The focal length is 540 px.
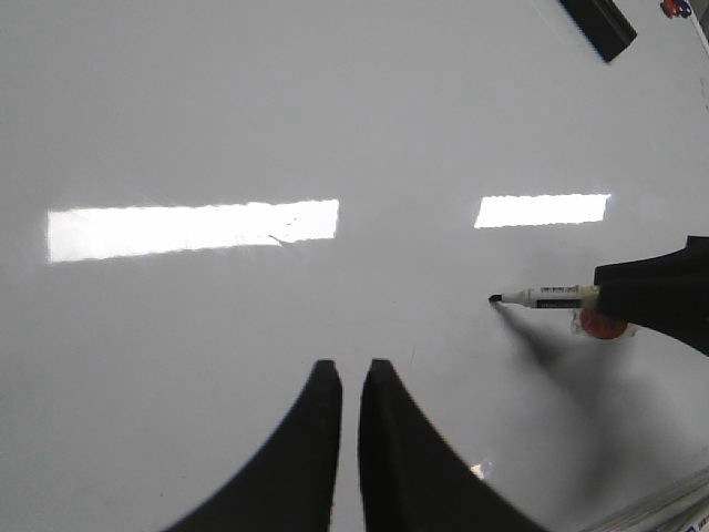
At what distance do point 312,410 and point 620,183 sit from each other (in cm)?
50.7

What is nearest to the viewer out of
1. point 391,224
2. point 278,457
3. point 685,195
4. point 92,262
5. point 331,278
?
point 278,457

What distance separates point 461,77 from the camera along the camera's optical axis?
17.70 inches

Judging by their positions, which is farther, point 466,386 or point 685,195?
point 685,195

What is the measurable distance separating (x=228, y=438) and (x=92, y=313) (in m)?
0.089

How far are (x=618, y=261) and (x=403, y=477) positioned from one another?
1.521 feet

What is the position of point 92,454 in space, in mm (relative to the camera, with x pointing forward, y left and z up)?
(239, 115, -93)

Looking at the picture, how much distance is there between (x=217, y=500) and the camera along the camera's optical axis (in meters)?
0.065

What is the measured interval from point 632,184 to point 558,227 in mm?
131

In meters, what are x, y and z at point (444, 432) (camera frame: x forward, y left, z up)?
(0.324, -0.053, -0.114)

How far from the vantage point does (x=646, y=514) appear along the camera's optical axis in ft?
1.251

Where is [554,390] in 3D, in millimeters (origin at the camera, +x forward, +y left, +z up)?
(383, -140, -105)

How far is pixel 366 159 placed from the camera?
1.218 ft

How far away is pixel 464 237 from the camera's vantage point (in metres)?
0.393

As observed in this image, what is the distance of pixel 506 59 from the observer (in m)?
0.489

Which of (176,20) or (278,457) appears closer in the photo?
(278,457)

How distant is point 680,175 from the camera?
57.8cm

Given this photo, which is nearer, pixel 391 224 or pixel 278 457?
pixel 278 457

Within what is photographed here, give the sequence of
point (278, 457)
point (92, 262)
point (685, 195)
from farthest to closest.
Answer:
point (685, 195), point (92, 262), point (278, 457)

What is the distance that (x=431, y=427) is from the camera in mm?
86

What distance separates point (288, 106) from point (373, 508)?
0.298m

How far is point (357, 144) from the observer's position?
0.372 m

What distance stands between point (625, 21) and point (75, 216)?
559mm
